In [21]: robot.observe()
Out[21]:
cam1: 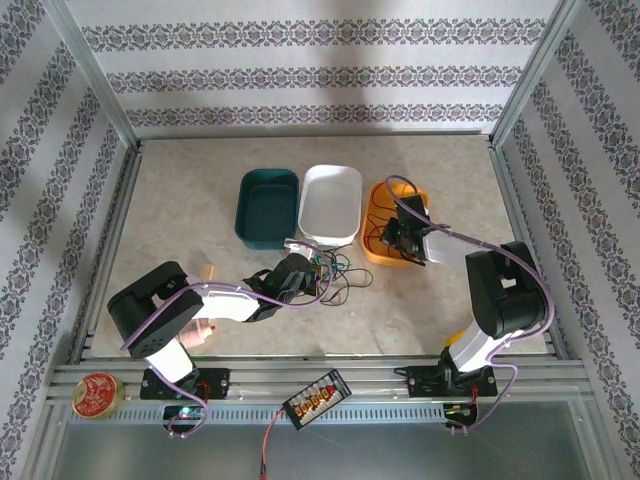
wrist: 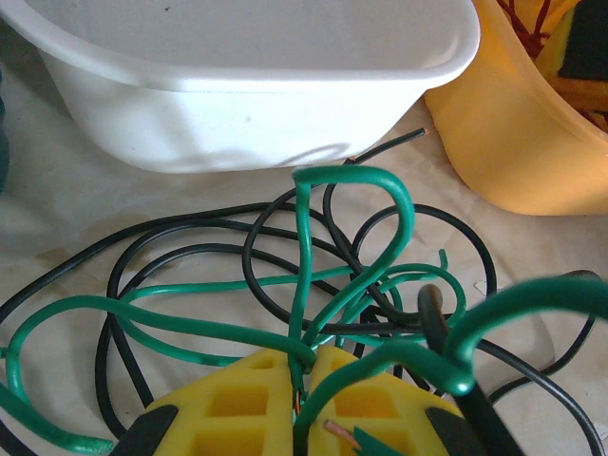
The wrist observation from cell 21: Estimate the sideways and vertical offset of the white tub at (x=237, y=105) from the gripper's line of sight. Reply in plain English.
18 mm left and 57 mm up should do it.
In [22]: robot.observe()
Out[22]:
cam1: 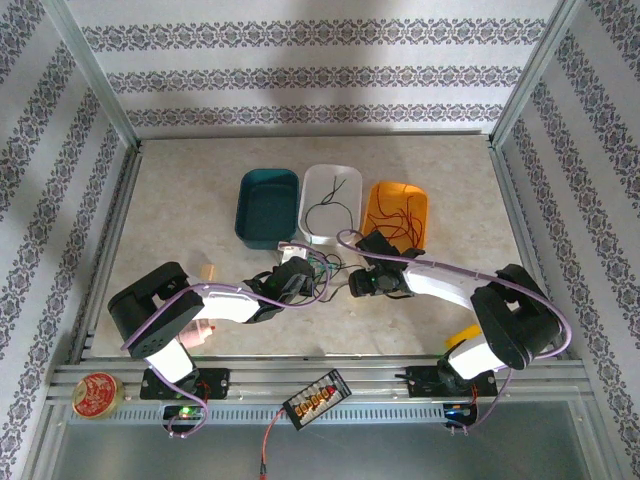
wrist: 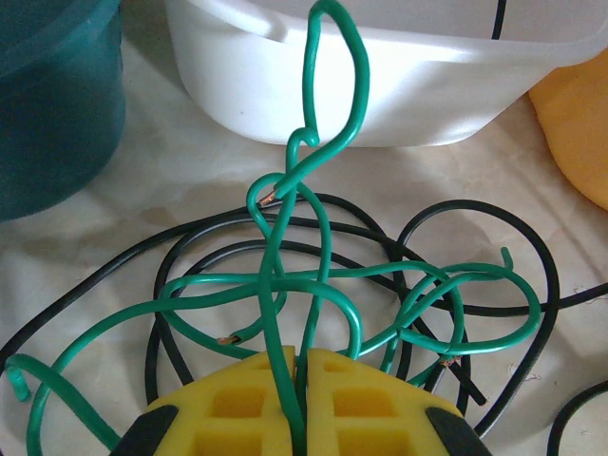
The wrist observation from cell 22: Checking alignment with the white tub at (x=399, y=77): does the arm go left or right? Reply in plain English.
Hmm, right.
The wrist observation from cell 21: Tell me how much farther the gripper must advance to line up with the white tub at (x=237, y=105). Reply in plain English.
44 mm in the pointing direction.
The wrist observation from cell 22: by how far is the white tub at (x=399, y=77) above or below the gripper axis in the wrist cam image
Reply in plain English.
You need 65 mm up.
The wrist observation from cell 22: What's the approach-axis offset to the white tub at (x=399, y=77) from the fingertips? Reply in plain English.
Around 48 mm to go.
